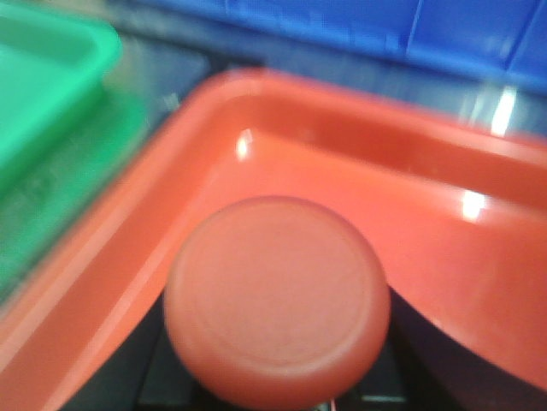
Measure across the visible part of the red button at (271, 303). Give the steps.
Physical size ≈ 3.8 cm
Edges: (165, 303), (388, 303)
Size in the image = 388 − 165 = 223 px
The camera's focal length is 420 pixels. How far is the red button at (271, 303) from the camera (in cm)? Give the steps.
Distance from the camera = focal length × physical size ÷ size in the image = 420 × 3.8 ÷ 223 = 7.2 cm
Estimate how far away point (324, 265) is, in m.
0.074
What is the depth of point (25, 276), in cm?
20.2
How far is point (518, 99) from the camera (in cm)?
26.7
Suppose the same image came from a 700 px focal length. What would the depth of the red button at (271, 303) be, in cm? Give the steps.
Distance from the camera = focal length × physical size ÷ size in the image = 700 × 3.8 ÷ 223 = 11.9 cm
